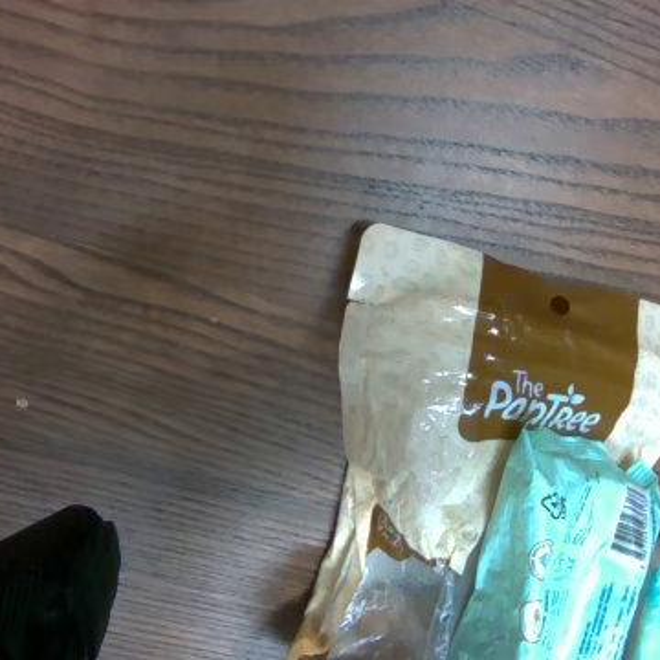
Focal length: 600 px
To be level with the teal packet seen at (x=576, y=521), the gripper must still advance 3.2 in.
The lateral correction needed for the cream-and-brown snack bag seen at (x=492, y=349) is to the right.
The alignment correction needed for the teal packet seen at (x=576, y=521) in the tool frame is 2.4 in to the right and 2.9 in down.
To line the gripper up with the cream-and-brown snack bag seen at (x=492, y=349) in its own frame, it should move 1.3 in to the right and 0.8 in down.
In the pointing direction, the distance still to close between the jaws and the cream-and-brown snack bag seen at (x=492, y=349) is 4.2 in.
